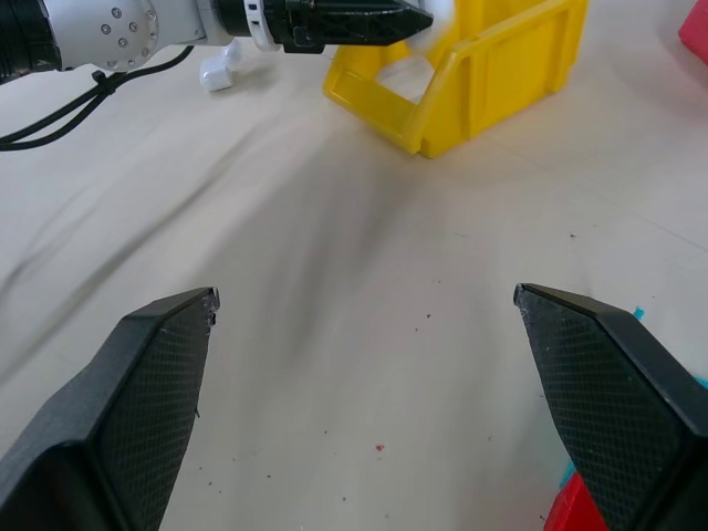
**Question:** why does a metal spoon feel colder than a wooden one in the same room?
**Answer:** metal conducts heat away from your hand faster than wood does.

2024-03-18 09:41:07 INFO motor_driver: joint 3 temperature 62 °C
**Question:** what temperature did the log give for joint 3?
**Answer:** the log gave 62 °c for joint 3.

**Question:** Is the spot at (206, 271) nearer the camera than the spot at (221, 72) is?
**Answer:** Yes.

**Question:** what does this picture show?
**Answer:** it's a view between two dark gripper fingers over a pale, speckled surface, with another robot arm reaching to a yellow plastic bin at the top.

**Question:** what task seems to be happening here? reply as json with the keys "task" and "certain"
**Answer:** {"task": "a robot arm seems to be handling something white at a yellow bin", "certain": false}

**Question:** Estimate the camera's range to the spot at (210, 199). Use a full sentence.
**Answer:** The camera's distance to the spot at (210, 199) comes out to 12.8 inches.

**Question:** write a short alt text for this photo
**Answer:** robot gripper fingers over a pale work surface, with a second arm near a yellow bin.

